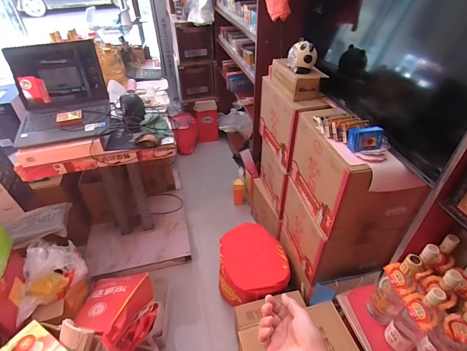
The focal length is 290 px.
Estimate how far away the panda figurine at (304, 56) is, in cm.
114.2
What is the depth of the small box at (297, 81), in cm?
122.2
